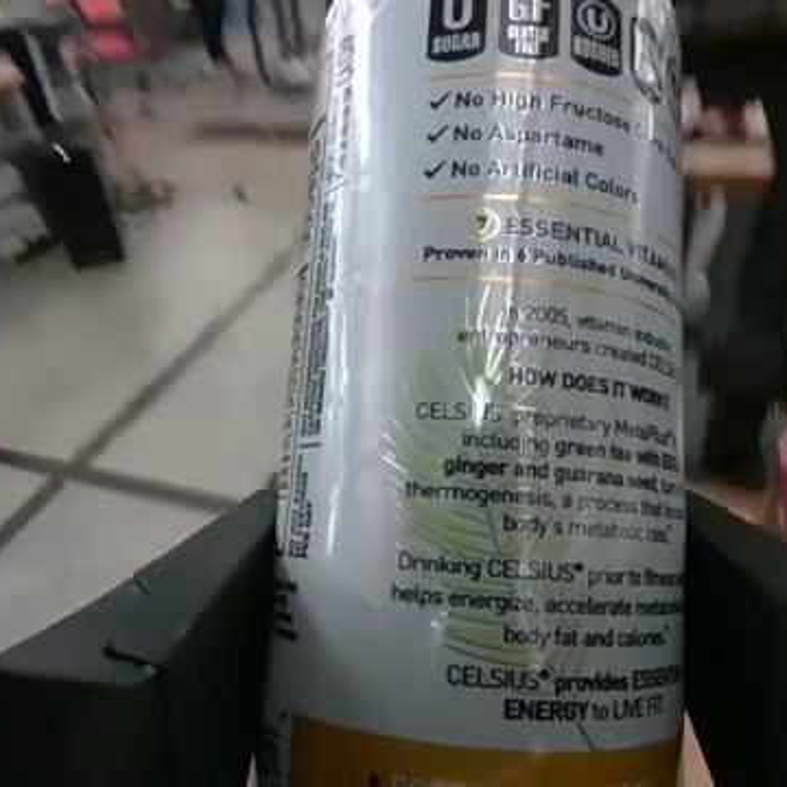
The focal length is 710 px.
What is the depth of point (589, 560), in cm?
7.4
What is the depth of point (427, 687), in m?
0.071
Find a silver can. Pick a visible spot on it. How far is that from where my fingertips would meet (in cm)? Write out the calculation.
Where the fingertips would meet: pixel (466, 523), depth ~ 11.0 cm
Silver can: pixel (495, 372), depth ~ 7.6 cm
Ahead = object depth - fingertip depth = 7.6 - 11.0 = -3.4 cm
Right of the fingertips ~ 0.0 cm
Down from the fingertips ~ -2.2 cm
Straight-line distance = sqrt(ahead**2 + right**2 + down**2) = sqrt((-3.4)**2 + 0.0**2 + (-2.2)**2) = 4.0 cm
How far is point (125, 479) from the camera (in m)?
2.153
